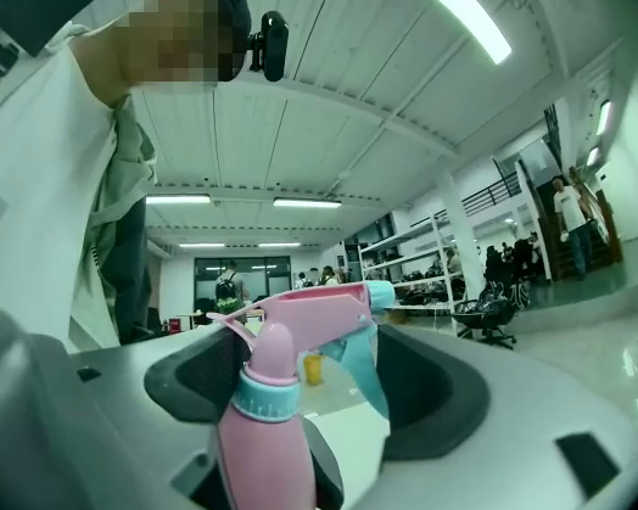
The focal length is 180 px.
Looking at this photo, what's the depth of pixel <384, 147>? I need it in feet. Return JSON.
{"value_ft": 7.3}
At what distance from the camera does pixel <162, 147> appear? I need it in feet. Return JSON.
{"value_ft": 5.2}
From the camera's point of view, is pixel <280, 169> or pixel <408, 302> farther away? Return JSON.
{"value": "pixel <408, 302>"}
Find the depth of pixel <347, 175>. I need it in feet. Return JSON.
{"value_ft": 8.8}
Camera-wise, pixel <256, 269> or pixel <206, 144>, which is closer? Return JSON.
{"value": "pixel <206, 144>"}
Using depth, how far is pixel <206, 144> from pixel <280, 169>? I need it in feet. Return JSON.
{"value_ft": 3.6}
